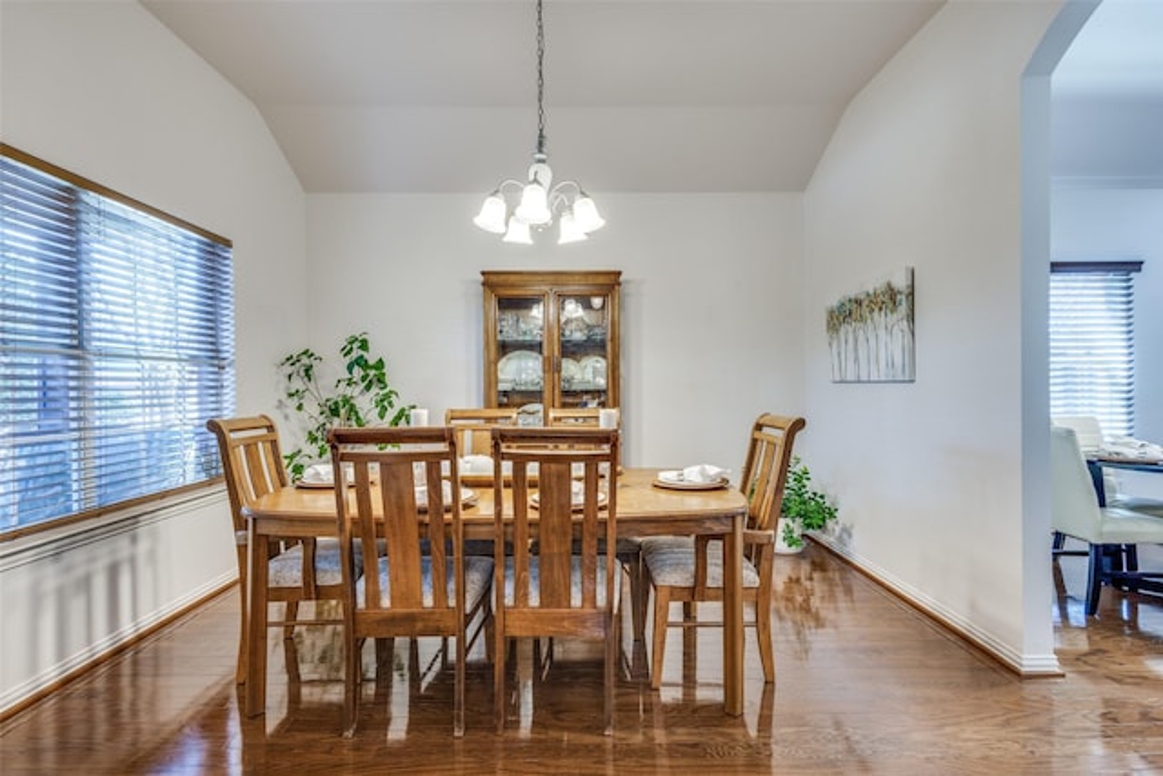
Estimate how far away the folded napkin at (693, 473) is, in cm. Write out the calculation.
Opposite edges: (657, 474), (729, 474)
Real span ≈ 28.3 cm
Apparent span = 729 − 657 = 72 px
Focal length ≈ 570 px
Distance = focal length × real span ÷ apparent span = 570 × 28.3 ÷ 72 = 224.0 cm
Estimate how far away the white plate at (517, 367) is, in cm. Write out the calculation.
Opposite edges: (497, 367), (542, 367)
Real span ≈ 31.8 cm
Apparent span = 542 − 497 = 45 px
Distance = focal length × real span ÷ apparent span = 570 × 31.8 ÷ 45 = 402.8 cm
